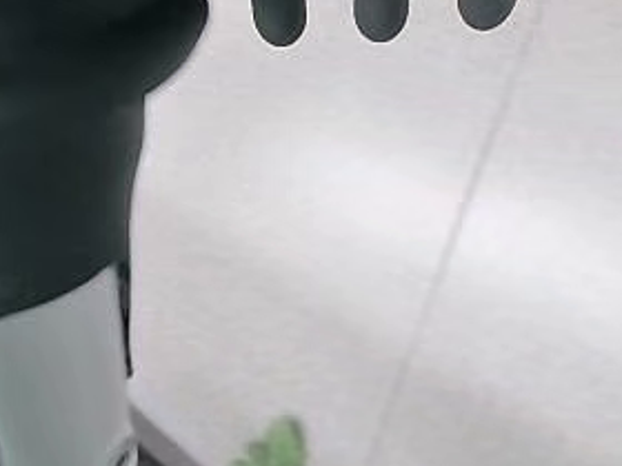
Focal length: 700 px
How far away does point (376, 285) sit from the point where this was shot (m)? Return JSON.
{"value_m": 0.700}
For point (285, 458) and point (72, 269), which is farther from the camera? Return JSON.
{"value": "point (285, 458)"}
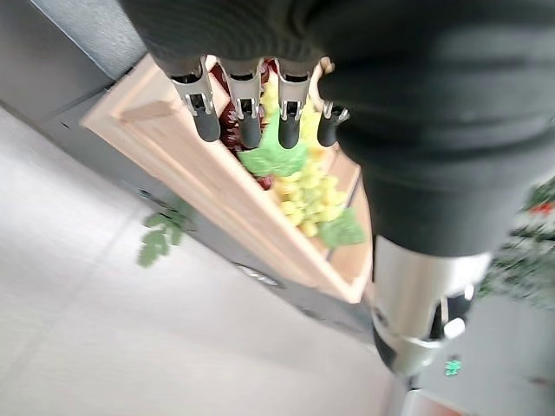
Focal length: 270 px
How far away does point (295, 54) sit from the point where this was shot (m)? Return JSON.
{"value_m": 0.071}
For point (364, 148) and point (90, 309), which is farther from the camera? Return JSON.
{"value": "point (90, 309)"}
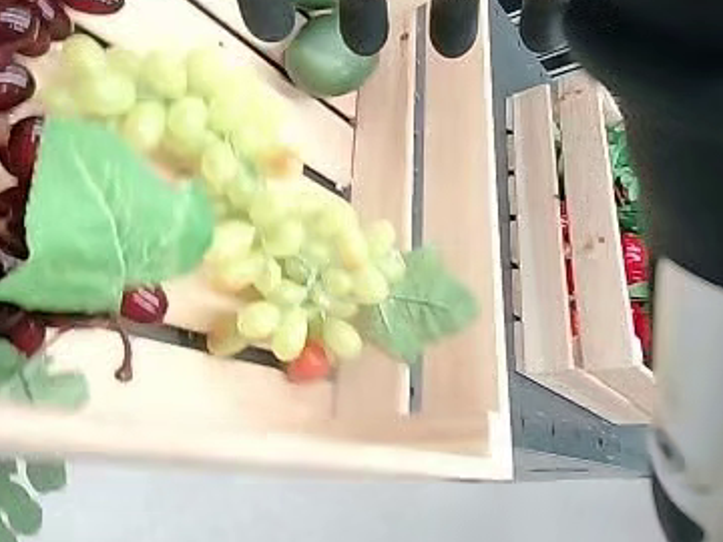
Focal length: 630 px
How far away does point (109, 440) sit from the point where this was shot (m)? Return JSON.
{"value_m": 0.200}
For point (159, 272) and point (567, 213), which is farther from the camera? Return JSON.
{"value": "point (567, 213)"}
